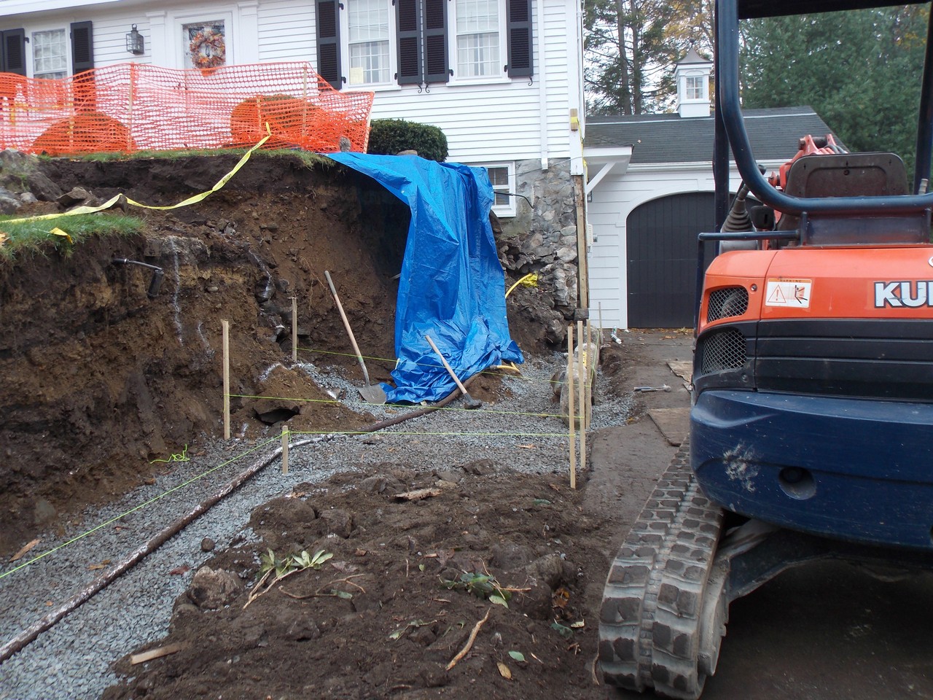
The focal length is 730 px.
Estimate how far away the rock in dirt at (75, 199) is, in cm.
670.7
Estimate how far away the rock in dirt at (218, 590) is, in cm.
361.5
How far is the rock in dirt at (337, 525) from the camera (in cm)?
439.1
